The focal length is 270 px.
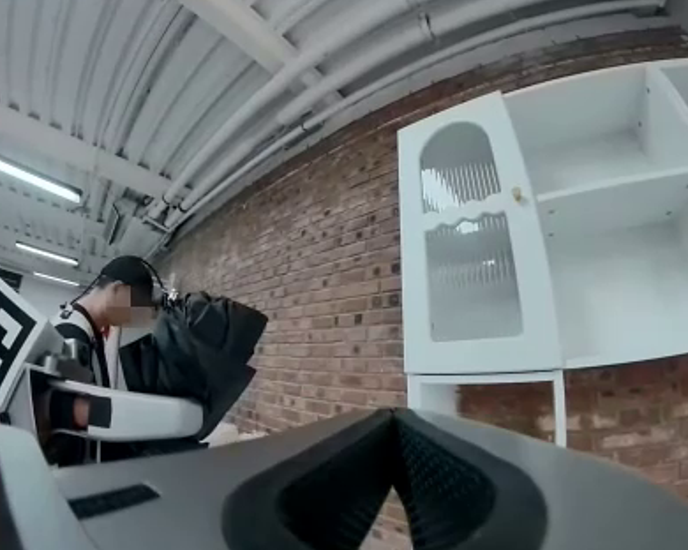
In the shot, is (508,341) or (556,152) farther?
(556,152)

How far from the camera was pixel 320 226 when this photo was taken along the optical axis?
4.195 ft

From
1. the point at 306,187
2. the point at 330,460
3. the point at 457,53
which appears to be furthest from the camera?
the point at 306,187

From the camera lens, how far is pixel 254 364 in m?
1.37

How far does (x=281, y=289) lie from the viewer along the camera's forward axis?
1357mm

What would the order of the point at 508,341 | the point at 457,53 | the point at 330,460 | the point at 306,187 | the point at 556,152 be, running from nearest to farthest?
the point at 330,460 → the point at 508,341 → the point at 556,152 → the point at 457,53 → the point at 306,187

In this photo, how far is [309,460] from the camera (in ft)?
0.23

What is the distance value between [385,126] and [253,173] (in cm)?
111.4

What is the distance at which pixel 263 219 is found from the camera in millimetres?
1667

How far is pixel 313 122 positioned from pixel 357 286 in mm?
935

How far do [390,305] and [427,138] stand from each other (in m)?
0.56

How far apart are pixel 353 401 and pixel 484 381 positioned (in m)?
0.63

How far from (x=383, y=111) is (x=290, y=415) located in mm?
1517

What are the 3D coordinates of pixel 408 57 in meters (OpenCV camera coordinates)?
(0.243, -0.972, 0.965)

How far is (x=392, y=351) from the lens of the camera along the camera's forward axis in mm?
871

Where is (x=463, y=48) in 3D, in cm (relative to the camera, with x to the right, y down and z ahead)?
(44.8, -95.8, 83.4)

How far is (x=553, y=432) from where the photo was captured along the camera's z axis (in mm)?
487

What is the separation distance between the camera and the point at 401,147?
65.5 cm

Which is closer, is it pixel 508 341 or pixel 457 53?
pixel 508 341

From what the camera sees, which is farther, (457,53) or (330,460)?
(457,53)

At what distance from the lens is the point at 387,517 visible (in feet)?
2.34

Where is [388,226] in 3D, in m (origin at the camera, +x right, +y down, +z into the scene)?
(0.171, -0.190, 1.010)

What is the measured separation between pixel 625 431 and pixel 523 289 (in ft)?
1.70
